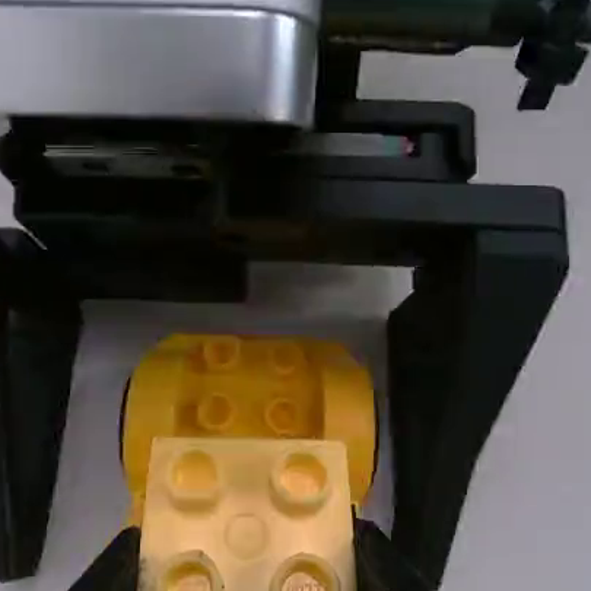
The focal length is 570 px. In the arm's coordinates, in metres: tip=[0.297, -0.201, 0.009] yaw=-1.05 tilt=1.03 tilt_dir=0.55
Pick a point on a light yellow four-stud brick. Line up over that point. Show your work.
Light yellow four-stud brick: pixel (247, 584)
Where the gripper would land: (248, 555)
Error right in the picture ≈ 0.000 m
Error up in the picture ≈ -0.006 m
Picture right, in the arm's axes = (cos(yaw), sin(yaw)) = (cos(-1.05), sin(-1.05)) = (0.498, -0.867)
Picture up, in the arm's axes = (-sin(yaw), cos(yaw)) = (0.867, 0.498)
Move = error right × picture right + error up × picture up = 0.000 × (0.498, -0.867) + (-0.006) × (0.867, 0.498) = (-0.005, -0.003) m
New position = tip + move = (0.297, -0.201) + (-0.005, -0.003) = (0.292, -0.204) m
Length of the move = √((-0.005)² + (-0.003)²) = 0.006 m
Lined up to begin with (within 0.02 m)? 0.006 < 0.02, so yes
